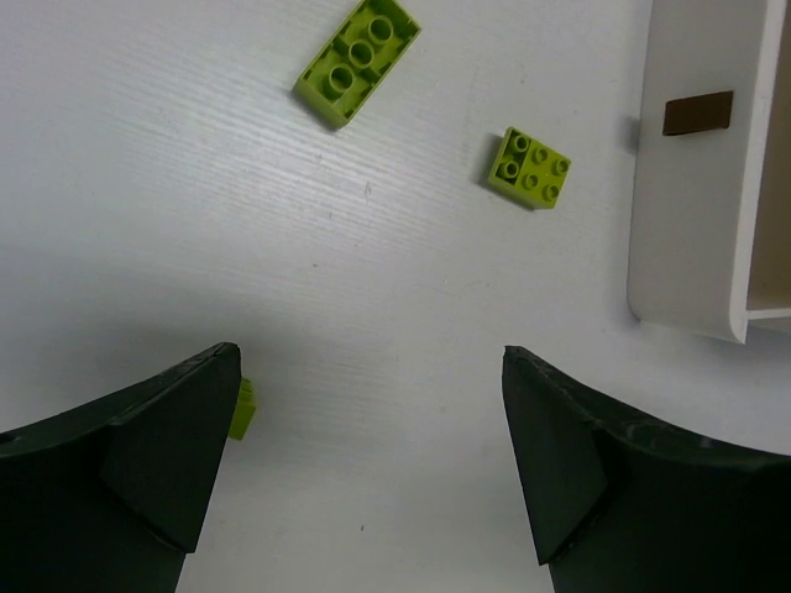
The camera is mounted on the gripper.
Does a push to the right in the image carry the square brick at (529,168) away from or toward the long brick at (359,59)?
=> Away from.
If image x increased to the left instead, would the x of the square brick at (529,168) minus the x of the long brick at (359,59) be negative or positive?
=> Negative.
